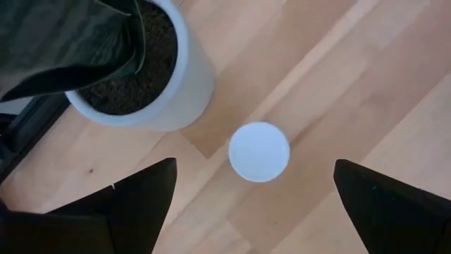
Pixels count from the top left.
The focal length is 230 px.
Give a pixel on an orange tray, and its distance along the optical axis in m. No orange tray in view, so I can't say.
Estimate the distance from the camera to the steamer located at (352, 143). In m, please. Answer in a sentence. No steamer in view, so I can't say.
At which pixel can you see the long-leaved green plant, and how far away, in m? (118, 61), 0.120 m
